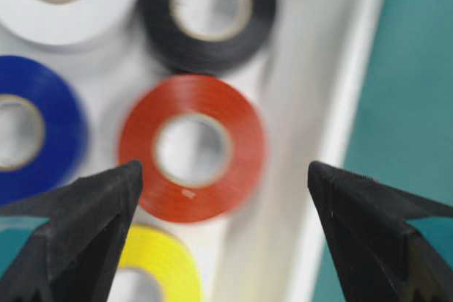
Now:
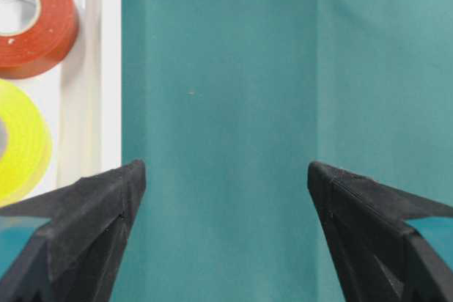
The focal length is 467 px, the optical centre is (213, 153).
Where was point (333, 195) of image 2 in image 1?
on the gripper
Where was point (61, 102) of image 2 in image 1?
[224, 260]
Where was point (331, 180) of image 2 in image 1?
on the gripper
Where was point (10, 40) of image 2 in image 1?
[189, 194]
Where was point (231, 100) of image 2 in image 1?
hidden
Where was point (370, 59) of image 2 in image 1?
out of view
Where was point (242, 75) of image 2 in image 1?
hidden
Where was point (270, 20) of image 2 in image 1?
out of view
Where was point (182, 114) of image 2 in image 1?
hidden
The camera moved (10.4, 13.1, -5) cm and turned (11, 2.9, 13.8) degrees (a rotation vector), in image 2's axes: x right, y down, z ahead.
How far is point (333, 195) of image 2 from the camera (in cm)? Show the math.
Same point in image 1: it moves with the camera, so can't triangulate
Depth ≈ 13.8 cm
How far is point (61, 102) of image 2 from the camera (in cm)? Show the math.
Same point in image 1: (224, 260)
Lens distortion: small
Without the rotation = (224, 260) rotated by (-11, -2.9, -13.8) degrees = (239, 356)
Disparity in y = 356 - 102 = 254 px
Pixels from centre = 356 - 153 = 203 px
Depth = (focal length × move down - pixels from centre × move ahead) / disparity = (467 × 13.1 - 203 × (-5)) / 254 = (6117.7 - (-1015)) / 254 = 7132.7 / 254 = 28.1 cm
